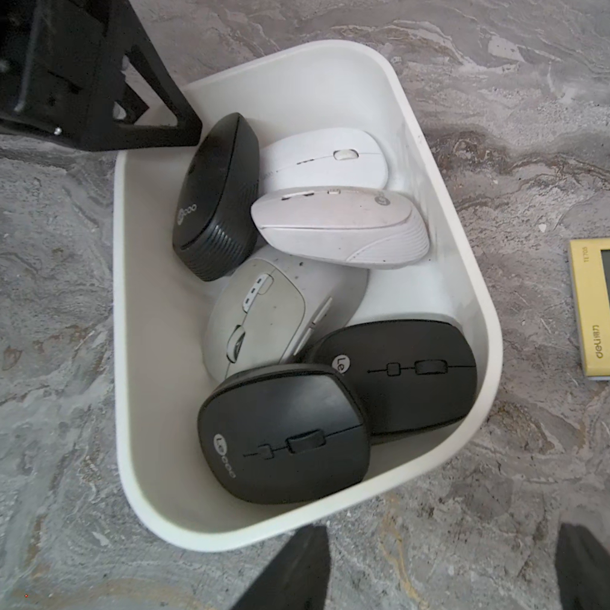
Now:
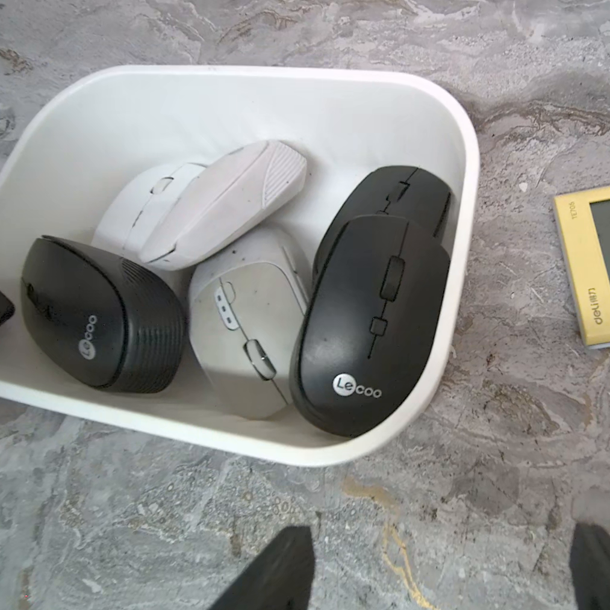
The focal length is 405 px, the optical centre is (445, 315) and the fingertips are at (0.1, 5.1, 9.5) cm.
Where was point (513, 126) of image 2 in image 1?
[538, 173]
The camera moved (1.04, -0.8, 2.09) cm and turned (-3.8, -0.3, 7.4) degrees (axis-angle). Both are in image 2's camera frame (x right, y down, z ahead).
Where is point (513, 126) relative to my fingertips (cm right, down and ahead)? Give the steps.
Match in image 1: (538, 173)
Lens distortion: small
Corrected for the turn = (538, 173) rotated by (3.8, 0.3, -7.4) degrees = (521, 131)
Disparity in x = 521 − 513 = 8 px, too small to triangulate
Estimated depth ≈ 25.4 cm
Right of the camera ≈ 4.3 cm
Down from the camera ≈ -11.1 cm
From the fingertips = (right, down, depth) − fingertips = (4.3, -11.1, 25.4) − (0.1, 5.1, 9.5) = (4.2, -16.2, 15.9) cm
Would the fingertips close on that exact spot? no
